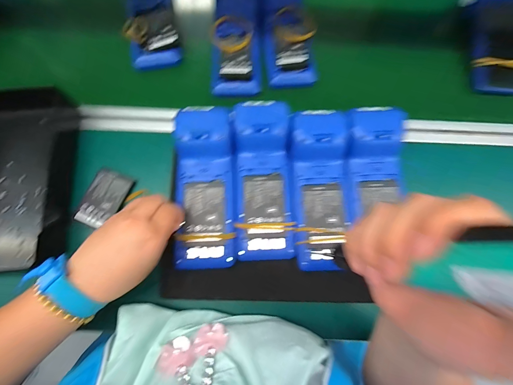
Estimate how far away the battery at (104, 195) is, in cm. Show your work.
Edges: (119, 173), (88, 226)
Physical size ≈ 9.1 cm
Size in pixels = √((119 - 88)² + (226 - 173)²) = 61 px
Focal length ≈ 250 px
Distance = focal length × physical size / size in pixels = 250 × 9.1 / 61 = 37.3 cm
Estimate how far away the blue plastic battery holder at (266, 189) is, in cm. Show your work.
Edges: (260, 101), (265, 260)
Physical size ≈ 21.9 cm
Size in pixels = √((265 - 260)² + (260 - 101)²) = 159 px
Distance = focal length × physical size / size in pixels = 250 × 21.9 / 159 = 34.4 cm
